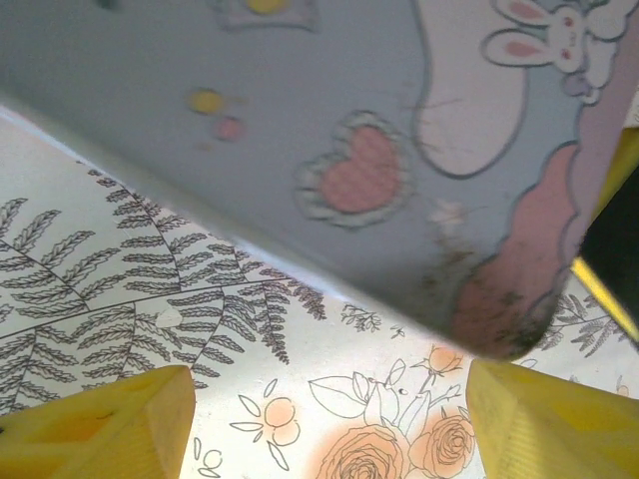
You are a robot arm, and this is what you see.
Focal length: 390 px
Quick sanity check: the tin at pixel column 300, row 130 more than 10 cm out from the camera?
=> No
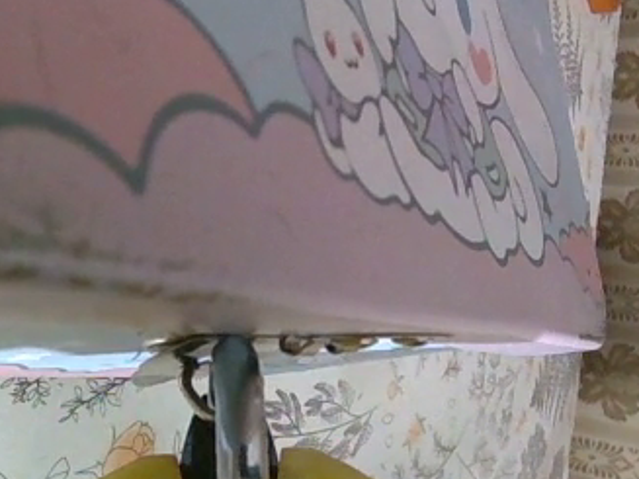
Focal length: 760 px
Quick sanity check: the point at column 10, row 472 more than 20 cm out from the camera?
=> No
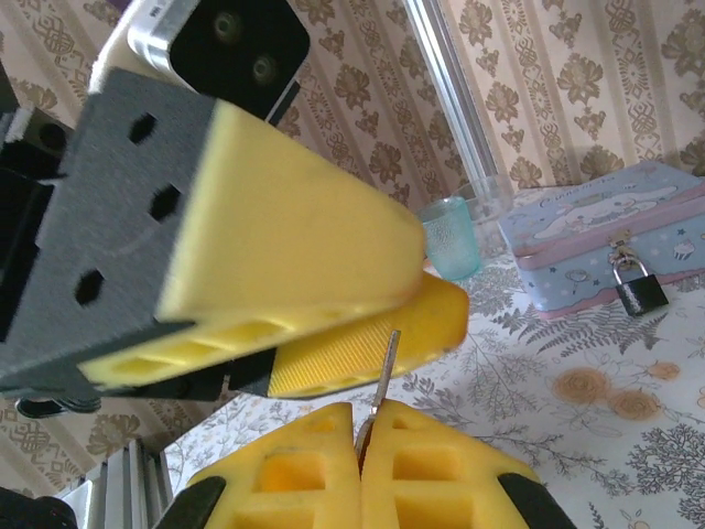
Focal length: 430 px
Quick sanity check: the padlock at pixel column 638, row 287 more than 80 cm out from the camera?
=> No
